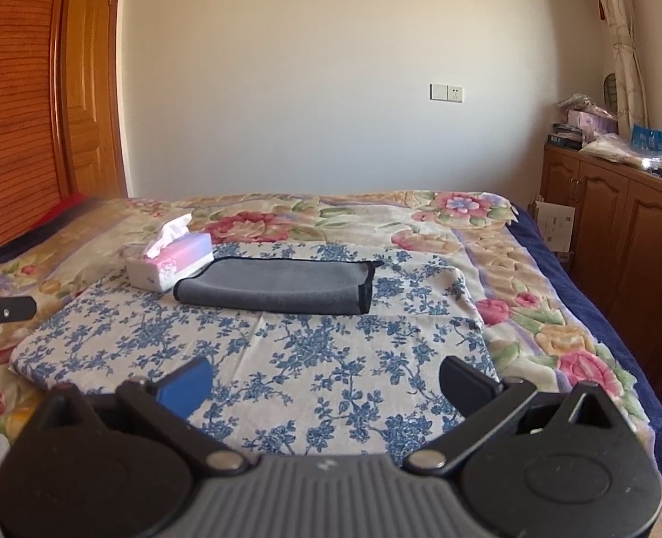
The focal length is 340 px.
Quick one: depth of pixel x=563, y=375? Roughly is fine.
35 cm.

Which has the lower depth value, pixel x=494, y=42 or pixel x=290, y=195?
Pixel x=290, y=195.

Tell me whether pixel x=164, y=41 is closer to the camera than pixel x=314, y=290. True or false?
False.

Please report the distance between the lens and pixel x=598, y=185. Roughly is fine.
105 cm.

